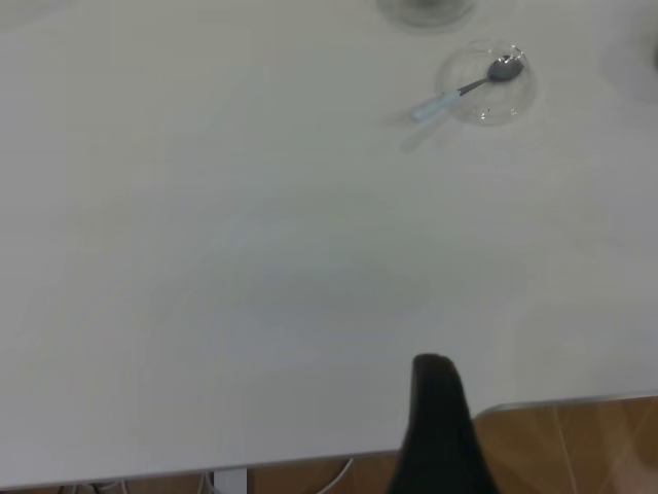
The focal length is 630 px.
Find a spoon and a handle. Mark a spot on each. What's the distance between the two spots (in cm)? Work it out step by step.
Spoon: at (506, 69), depth ≈ 58.9 cm
Handle: at (428, 108), depth ≈ 57.5 cm
Offset across the image ≈ 8.3 cm
Depth offset = 58.9 − 57.5 = 1.4 cm
Total distance = √(offset across the image² + depth offset²) = √(8.3² + 1.4²) = 8.4 cm
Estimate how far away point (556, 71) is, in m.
0.59
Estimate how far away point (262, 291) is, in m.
0.50
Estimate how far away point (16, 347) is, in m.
0.48
